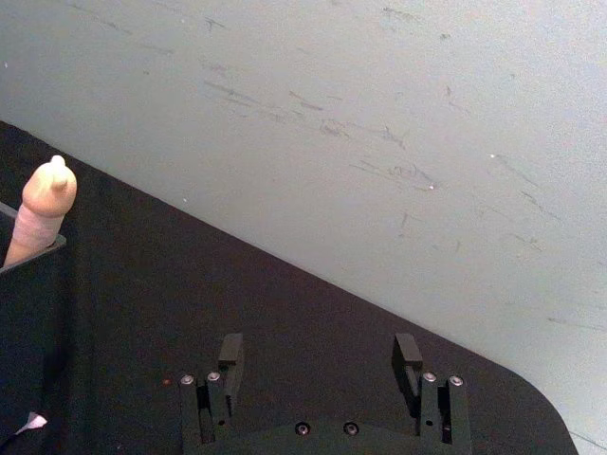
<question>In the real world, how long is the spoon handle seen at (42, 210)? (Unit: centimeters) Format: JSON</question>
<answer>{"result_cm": 4.5}</answer>
